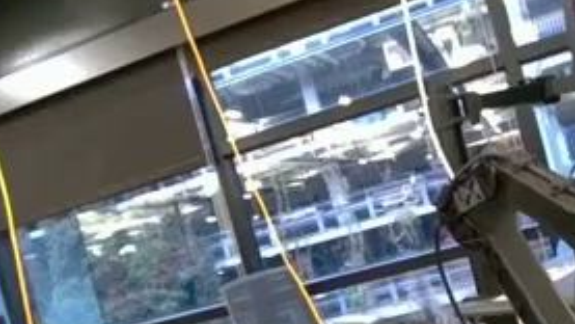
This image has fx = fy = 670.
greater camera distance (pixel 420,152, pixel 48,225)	pixel 48,225
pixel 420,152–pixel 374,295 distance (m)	0.75
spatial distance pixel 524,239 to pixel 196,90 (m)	3.01
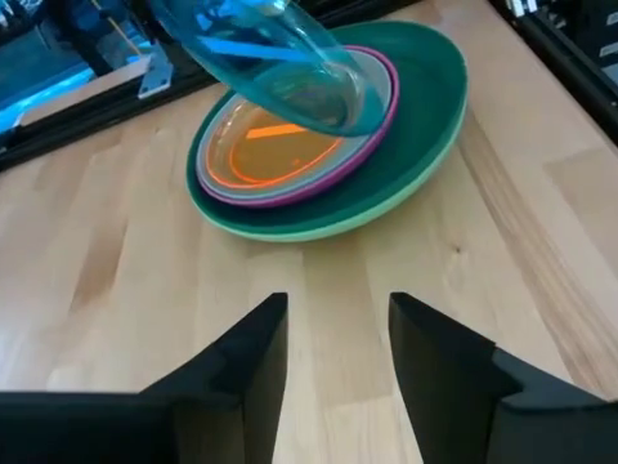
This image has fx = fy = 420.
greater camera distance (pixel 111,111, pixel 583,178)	pixel 111,111
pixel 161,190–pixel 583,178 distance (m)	0.39
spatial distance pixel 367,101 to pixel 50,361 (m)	0.35
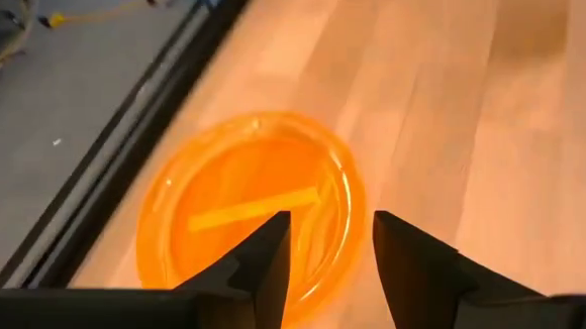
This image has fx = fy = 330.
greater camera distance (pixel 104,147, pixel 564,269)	pixel 104,147
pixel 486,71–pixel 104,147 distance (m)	0.31
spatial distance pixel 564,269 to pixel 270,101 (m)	0.22
